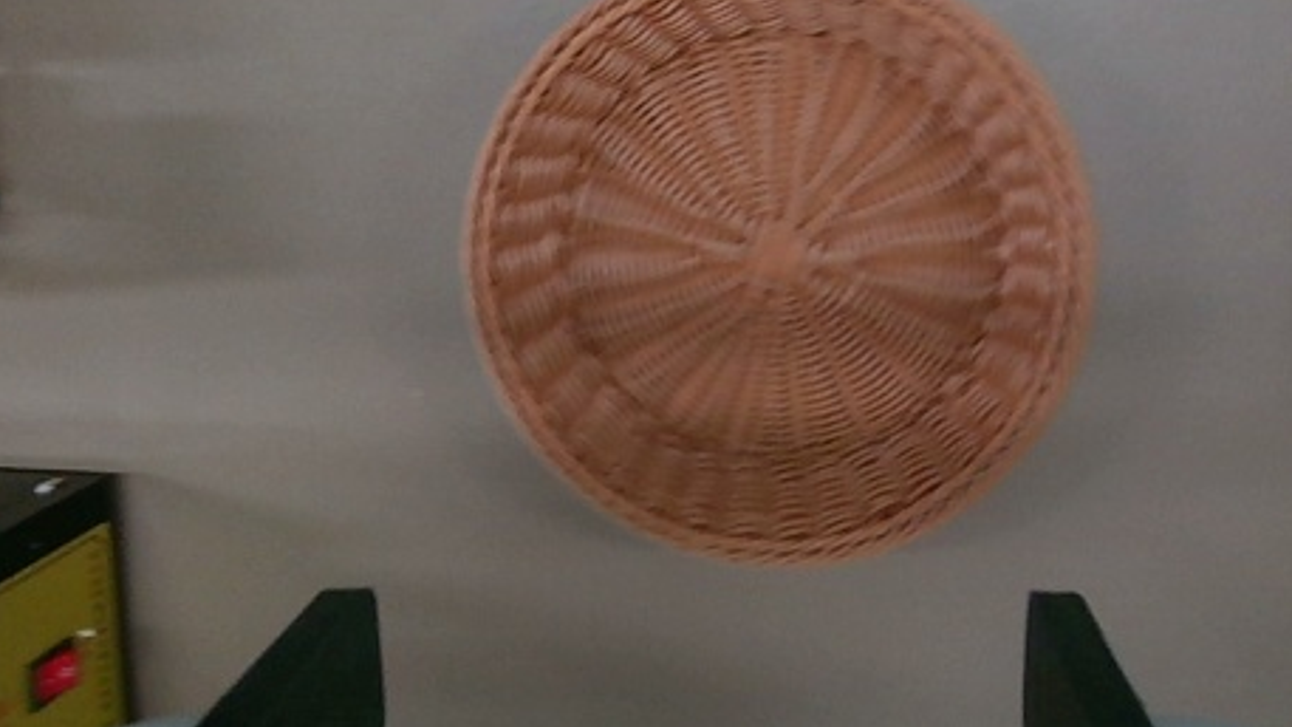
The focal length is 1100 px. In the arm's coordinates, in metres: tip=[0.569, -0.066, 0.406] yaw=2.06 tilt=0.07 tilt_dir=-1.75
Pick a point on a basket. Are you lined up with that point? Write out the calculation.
Basket: pixel (778, 258)
Where the gripper would land: (810, 265)
Gap right in the picture ≈ -0.016 m
Gap up in the picture ≈ 0.003 m
Picture right, in the arm's axes = (cos(yaw), sin(yaw)) = (cos(2.06), sin(2.06)) = (-0.470, 0.883)
Picture up, in the arm's axes = (-sin(yaw), cos(yaw)) = (-0.883, -0.470)
Move = gap right × picture right + gap up × picture up = -0.016 × (-0.470, 0.883) + 0.003 × (-0.883, -0.470) = (0.005, -0.016) m
Goal = tip + move = (0.569, -0.066) + (0.005, -0.016) = (0.574, -0.082) m
Length of the move = √(0.005² + (-0.016)²) = 0.017 m
Lined up (within 0.02 m)? 0.017 < 0.02, so yes
